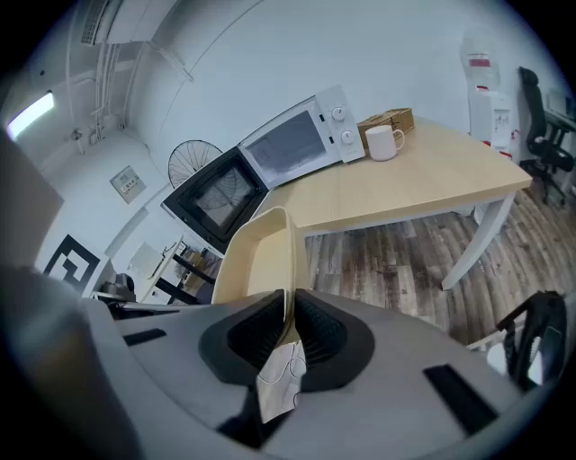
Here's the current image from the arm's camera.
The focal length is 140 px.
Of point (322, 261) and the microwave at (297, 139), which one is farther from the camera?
Point (322, 261).

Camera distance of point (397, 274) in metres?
About 0.706 m.

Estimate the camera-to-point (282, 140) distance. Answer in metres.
About 0.432 m.

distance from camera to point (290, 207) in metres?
About 0.415 m.

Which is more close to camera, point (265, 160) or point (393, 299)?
Point (265, 160).

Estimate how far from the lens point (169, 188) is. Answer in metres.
About 1.274 m.

